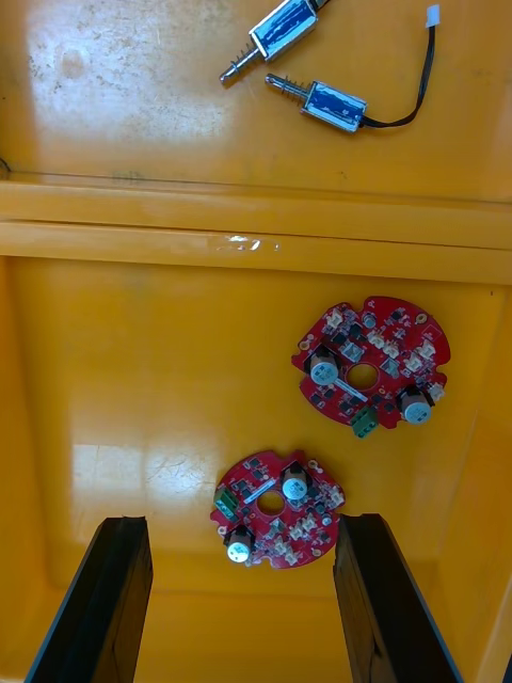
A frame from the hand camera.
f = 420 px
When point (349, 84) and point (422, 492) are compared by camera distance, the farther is point (422, 492).
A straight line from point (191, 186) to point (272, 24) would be 9 centimeters long.
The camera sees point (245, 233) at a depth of 18 centimeters.
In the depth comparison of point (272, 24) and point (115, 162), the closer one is point (272, 24).
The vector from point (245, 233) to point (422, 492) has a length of 23 centimeters.
